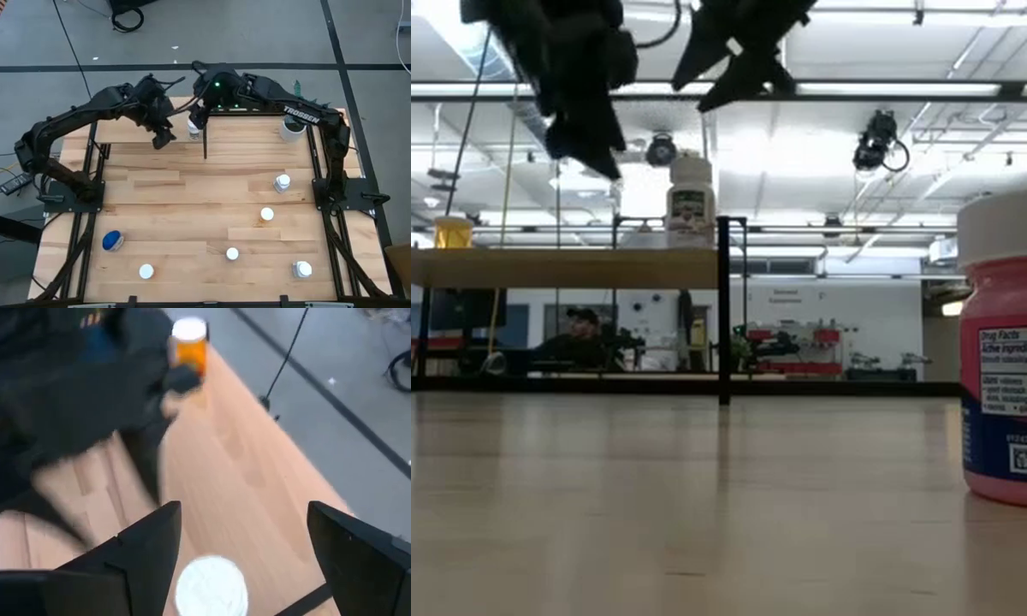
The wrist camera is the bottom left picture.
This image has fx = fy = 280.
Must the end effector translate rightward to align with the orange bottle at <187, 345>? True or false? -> false
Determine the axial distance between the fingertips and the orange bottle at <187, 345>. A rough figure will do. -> 31 cm
